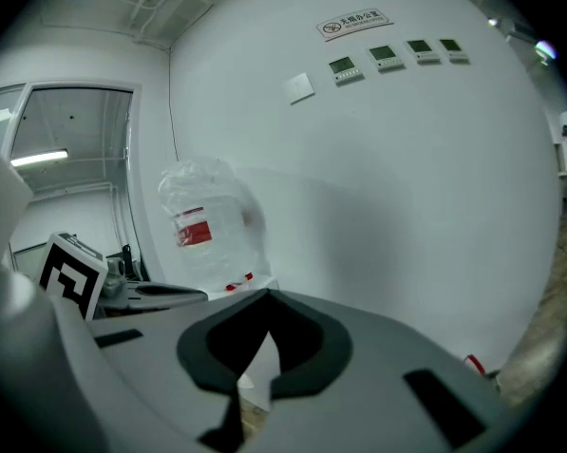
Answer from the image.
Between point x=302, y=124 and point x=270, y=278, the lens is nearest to point x=302, y=124.
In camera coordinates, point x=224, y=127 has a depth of forty-nine centimetres.
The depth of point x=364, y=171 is thirty-two centimetres.
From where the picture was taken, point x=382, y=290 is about thirty-five centimetres away.
